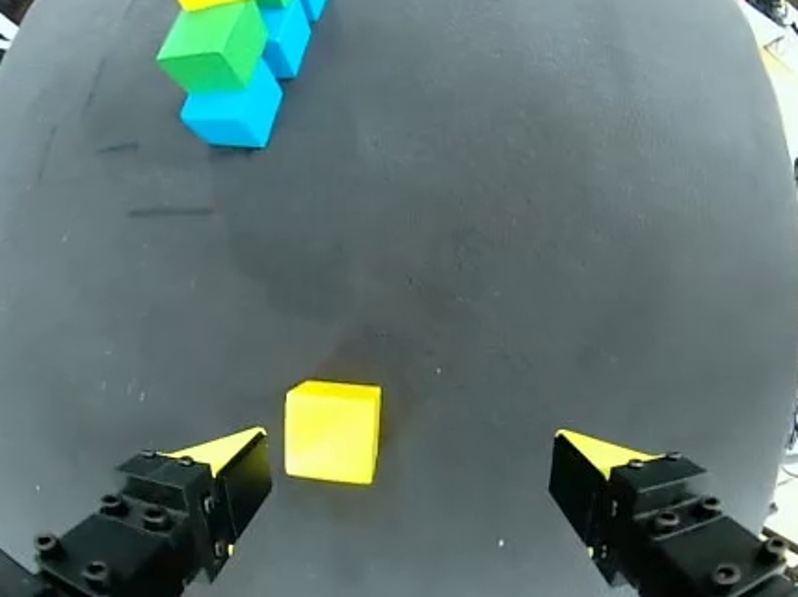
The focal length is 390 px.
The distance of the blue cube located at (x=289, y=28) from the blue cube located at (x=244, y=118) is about 4.7 cm.
